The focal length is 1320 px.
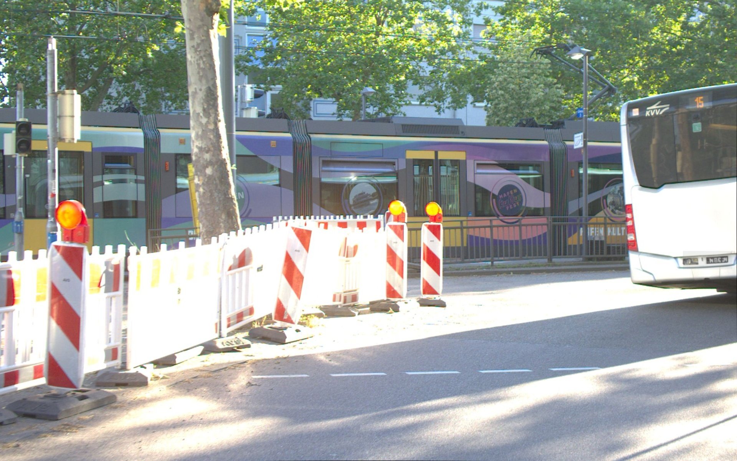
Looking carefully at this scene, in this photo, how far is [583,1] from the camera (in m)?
50.4

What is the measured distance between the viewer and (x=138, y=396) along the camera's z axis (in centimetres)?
1022

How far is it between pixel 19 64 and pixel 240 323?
33.3 meters

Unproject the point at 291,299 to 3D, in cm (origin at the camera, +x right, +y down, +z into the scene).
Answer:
(-78, 77, 1387)

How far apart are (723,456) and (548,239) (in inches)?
869

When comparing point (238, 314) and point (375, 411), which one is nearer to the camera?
point (375, 411)

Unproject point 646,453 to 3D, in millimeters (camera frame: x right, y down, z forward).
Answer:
(1764, 1424, 8280)

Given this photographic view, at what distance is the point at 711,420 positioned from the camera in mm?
9649

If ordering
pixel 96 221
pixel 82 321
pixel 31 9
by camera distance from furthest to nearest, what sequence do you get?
pixel 31 9 → pixel 96 221 → pixel 82 321

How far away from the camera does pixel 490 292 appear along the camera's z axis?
22.2m

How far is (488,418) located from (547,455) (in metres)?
1.31

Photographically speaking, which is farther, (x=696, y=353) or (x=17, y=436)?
(x=696, y=353)

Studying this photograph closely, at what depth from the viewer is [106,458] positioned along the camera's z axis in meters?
7.89

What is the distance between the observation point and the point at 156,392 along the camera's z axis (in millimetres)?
10324

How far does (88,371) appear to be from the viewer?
30.6 ft

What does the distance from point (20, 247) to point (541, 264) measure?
33.9 feet

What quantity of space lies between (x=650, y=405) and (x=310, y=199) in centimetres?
1776

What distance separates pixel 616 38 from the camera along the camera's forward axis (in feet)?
164

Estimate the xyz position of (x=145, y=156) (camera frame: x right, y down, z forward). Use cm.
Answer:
(-431, -135, 2570)

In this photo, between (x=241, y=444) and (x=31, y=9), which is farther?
(x=31, y=9)

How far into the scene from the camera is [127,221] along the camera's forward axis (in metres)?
25.4

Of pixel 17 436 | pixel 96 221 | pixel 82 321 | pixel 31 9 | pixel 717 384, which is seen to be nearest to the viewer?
pixel 17 436

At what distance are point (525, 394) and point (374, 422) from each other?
6.57 ft
